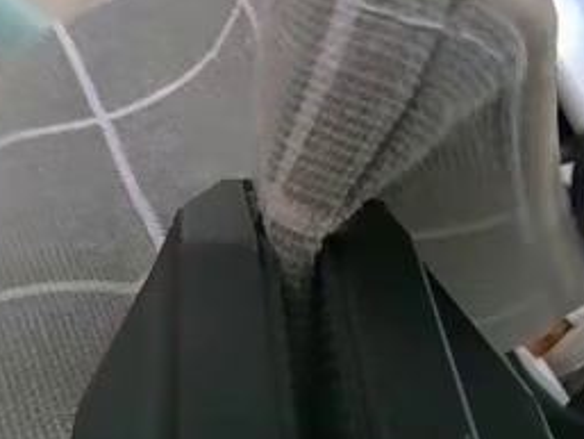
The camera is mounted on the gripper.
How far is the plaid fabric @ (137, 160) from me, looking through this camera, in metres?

About 0.133 metres.

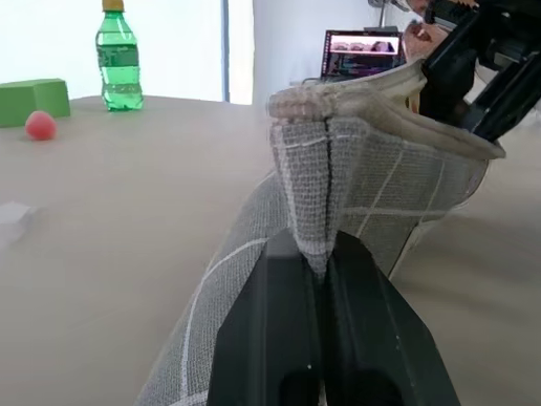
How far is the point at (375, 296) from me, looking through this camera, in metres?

About 0.066 metres.

